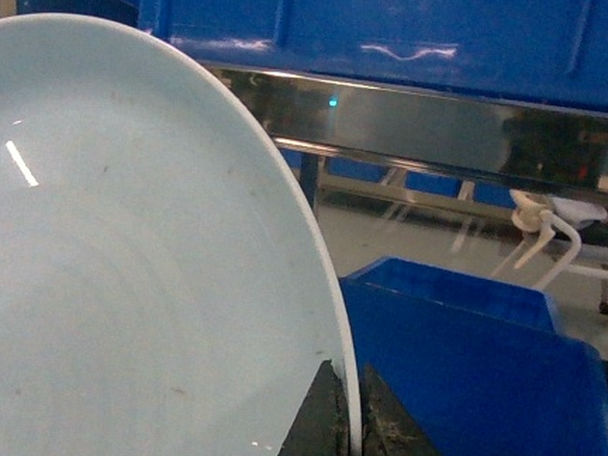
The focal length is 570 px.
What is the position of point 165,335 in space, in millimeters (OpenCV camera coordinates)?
(-30, 23, 119)

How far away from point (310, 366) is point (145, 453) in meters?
0.040

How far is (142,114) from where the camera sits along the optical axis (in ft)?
0.416

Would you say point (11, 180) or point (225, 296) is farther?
point (11, 180)

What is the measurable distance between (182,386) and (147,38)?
7.1cm

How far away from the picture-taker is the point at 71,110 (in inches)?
5.41

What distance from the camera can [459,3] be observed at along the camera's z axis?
0.350 m

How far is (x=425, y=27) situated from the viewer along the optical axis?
360mm

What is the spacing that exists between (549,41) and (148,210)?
0.289 m

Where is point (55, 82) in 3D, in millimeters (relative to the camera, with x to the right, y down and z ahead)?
(-60, -35, 136)

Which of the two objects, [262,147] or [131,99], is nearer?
[262,147]

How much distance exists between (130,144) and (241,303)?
0.153 ft

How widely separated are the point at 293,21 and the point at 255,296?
0.320 metres

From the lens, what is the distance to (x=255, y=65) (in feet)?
1.329

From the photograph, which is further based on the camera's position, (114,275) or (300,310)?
(114,275)

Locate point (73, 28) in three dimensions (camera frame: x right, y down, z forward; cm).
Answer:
(-5.0, -4.3, 12.2)

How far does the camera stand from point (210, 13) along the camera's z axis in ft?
1.368

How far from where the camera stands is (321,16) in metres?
0.384

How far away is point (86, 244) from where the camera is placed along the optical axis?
131 mm

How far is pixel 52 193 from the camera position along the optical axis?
0.455ft

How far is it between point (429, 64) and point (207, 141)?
0.907ft
